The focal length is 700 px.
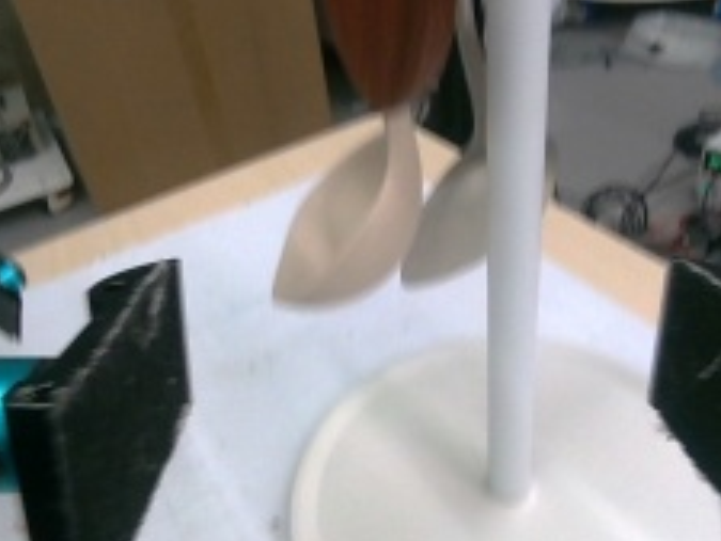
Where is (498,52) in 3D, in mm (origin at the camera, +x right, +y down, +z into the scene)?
(40, -64, 206)

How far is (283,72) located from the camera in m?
1.961

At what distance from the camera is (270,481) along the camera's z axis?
358mm

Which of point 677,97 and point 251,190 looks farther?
point 677,97

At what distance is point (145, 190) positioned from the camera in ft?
6.388

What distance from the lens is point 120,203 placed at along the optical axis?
1.932 meters

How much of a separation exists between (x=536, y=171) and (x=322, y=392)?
0.723ft

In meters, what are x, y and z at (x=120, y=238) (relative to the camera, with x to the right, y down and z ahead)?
(-0.209, -0.028, 0.601)

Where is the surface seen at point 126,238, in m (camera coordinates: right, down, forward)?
(-0.202, -0.028, 0.599)

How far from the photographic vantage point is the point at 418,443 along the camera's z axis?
353 mm

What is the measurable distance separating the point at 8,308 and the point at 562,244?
36.1cm

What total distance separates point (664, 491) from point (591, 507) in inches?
1.36

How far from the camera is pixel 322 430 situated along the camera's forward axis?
0.367 metres

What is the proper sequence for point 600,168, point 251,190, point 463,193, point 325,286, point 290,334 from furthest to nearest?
point 600,168 → point 251,190 → point 290,334 → point 463,193 → point 325,286

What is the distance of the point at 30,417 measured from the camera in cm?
6.5

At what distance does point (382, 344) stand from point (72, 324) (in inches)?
8.93

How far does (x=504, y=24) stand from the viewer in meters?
0.200

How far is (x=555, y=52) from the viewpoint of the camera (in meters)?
2.504

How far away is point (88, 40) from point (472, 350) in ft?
5.289

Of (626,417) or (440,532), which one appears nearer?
(440,532)

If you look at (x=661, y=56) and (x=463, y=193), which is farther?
(x=661, y=56)

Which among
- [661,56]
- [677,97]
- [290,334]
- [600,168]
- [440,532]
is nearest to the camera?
[440,532]

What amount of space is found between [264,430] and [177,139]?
5.435 feet
